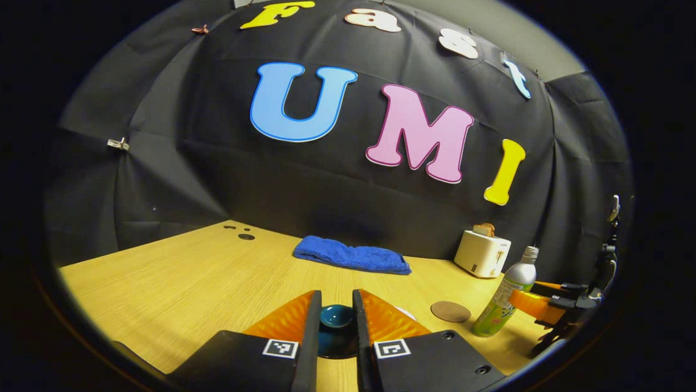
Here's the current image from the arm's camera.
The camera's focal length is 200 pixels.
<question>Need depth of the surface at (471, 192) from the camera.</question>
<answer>65.8cm.</answer>
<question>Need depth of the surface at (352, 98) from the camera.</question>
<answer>58.5cm.</answer>
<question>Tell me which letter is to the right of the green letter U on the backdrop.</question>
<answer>The letter U is blue, not green, and the letter to its right is a pink M.</answer>
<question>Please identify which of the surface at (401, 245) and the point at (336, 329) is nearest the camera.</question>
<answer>The point at (336, 329).</answer>
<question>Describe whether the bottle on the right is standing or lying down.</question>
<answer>Standing upright</answer>
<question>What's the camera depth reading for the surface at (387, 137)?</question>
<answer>61.0cm.</answer>
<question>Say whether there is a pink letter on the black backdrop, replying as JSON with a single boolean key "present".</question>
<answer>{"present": true}</answer>
